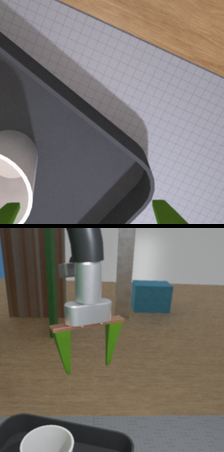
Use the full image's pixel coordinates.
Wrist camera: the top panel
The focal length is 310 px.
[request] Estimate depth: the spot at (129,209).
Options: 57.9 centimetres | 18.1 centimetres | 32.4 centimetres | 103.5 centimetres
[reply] 32.4 centimetres
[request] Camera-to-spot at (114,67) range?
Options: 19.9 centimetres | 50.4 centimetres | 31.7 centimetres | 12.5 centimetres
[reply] 31.7 centimetres
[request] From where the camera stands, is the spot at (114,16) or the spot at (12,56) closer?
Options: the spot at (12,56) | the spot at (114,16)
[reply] the spot at (12,56)
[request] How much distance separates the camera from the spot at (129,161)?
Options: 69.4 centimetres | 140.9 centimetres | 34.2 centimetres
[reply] 34.2 centimetres
